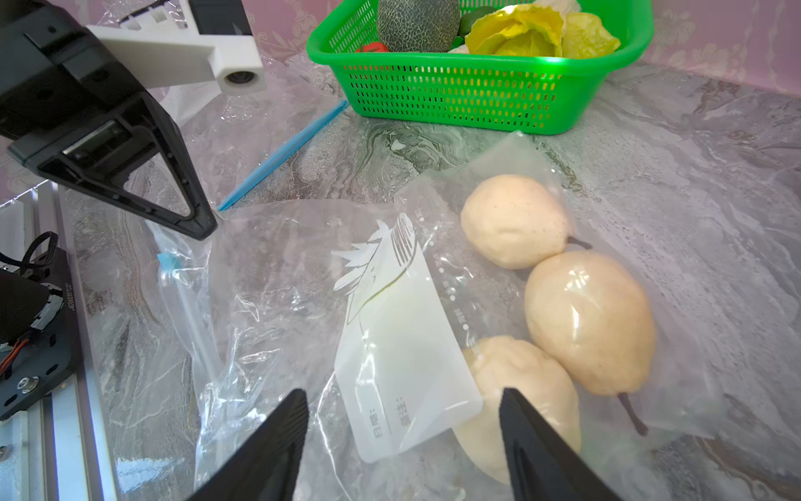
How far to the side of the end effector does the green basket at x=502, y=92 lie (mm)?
Approximately 105 millimetres right.
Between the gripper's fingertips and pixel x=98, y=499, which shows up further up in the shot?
In the shot, the gripper's fingertips appear further up.
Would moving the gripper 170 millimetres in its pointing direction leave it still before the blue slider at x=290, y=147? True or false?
true
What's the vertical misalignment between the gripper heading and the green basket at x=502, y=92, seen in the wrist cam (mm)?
Jog 90 millimetres up.
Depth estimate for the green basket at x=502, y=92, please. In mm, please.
The green basket at x=502, y=92 sits about 301 millimetres away.
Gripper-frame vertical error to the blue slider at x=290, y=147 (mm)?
It's 26 millimetres up.
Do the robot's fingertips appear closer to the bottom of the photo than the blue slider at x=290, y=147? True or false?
True.
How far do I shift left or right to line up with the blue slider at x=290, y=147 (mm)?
162 millimetres left to line up with the blue slider at x=290, y=147.
